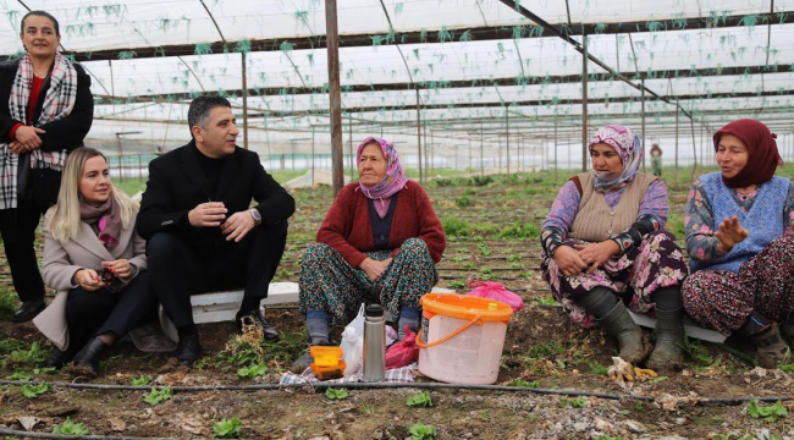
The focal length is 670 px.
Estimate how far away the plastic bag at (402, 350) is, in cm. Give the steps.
Edges: (416, 333), (386, 369)
Actual span ≈ 21.7 cm
Apparent span = √((416 - 386)² + (369 - 333)²) = 47 px
Depth = focal length · actual span / apparent span = 670 · 21.7 / 47 = 309.3 cm
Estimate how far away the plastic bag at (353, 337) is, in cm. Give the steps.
Edges: (361, 306), (358, 372)
Actual span ≈ 30.5 cm
Apparent span = √((361 - 358)² + (372 - 306)²) = 66 px
Depth = focal length · actual span / apparent span = 670 · 30.5 / 66 = 309.6 cm
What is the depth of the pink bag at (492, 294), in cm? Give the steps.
Edges: (468, 283), (524, 303)
Actual span ≈ 28.2 cm
Apparent span = √((524 - 468)² + (303 - 283)²) = 59 px
Depth = focal length · actual span / apparent span = 670 · 28.2 / 59 = 320.2 cm
